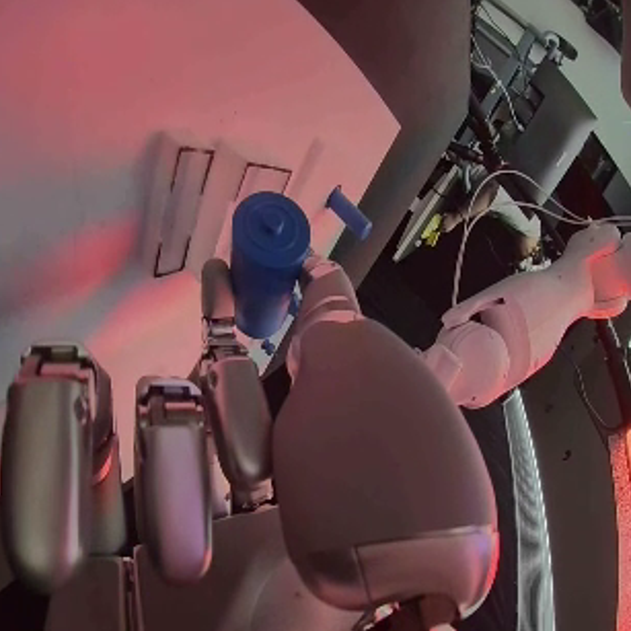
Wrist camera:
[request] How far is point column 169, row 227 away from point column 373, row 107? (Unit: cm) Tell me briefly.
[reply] Straight-line distance, point column 169, row 227 to point column 373, row 107: 19.2 cm.
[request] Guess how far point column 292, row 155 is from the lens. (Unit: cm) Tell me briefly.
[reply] In camera coordinates, point column 292, row 155 has a depth of 16.9 cm.
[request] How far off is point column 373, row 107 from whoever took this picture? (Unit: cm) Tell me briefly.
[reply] From where the picture was taken, point column 373, row 107 is about 21.6 cm away.
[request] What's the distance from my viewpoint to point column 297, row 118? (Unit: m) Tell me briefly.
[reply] Relative to the camera, point column 297, row 118 sits at a depth of 0.151 m.
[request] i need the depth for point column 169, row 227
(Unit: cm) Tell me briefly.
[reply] Relative to the camera, point column 169, row 227 sits at a depth of 11.0 cm.
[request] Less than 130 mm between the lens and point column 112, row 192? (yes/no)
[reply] Yes
